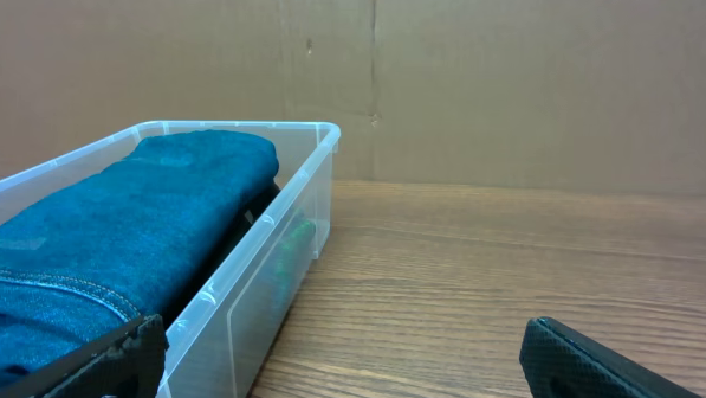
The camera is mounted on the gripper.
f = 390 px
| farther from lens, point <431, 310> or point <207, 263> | Point <431, 310> |
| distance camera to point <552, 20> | 20.3 inches |
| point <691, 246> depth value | 17.6 inches |
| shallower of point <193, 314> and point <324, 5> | Point <193, 314> |
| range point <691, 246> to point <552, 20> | 12.8 inches |
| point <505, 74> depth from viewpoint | 21.7 inches |
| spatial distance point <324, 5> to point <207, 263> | 17.2 inches |
